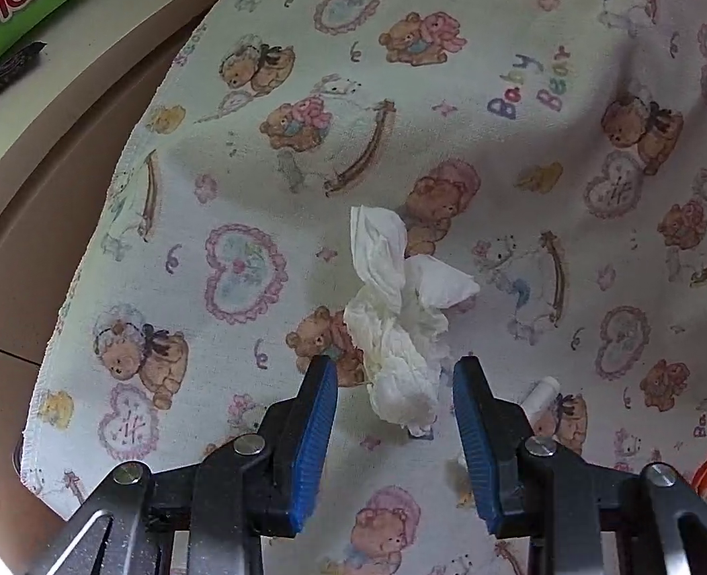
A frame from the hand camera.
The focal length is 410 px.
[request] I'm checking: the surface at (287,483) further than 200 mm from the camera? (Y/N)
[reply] N
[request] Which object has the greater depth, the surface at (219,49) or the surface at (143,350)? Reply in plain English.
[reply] The surface at (219,49), I'd say.
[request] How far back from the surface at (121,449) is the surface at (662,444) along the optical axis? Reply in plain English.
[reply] My estimate is 33 mm.
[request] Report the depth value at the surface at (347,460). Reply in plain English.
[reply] I'd estimate 140 mm.
